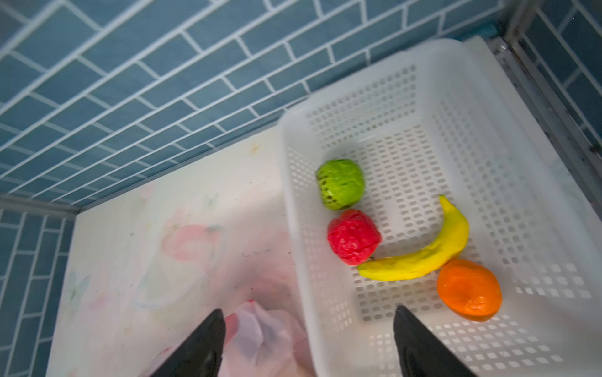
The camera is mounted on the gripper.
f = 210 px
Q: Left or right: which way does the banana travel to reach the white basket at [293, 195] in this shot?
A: left
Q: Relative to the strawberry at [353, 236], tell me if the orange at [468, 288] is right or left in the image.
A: right
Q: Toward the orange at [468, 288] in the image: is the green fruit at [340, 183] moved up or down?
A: down
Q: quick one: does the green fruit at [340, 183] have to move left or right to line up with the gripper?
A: left
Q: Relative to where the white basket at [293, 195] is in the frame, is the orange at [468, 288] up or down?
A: down
